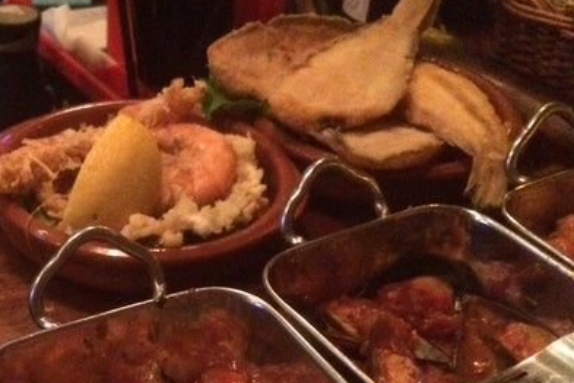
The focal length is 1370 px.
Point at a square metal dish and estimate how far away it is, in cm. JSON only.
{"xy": [146, 376], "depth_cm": 59.3}
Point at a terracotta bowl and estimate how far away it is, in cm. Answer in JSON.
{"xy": [171, 259], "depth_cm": 63.7}
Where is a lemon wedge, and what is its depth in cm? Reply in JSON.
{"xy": [116, 177], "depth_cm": 65.5}
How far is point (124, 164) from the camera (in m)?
0.654
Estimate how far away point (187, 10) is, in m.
0.803
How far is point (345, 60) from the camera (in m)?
0.756
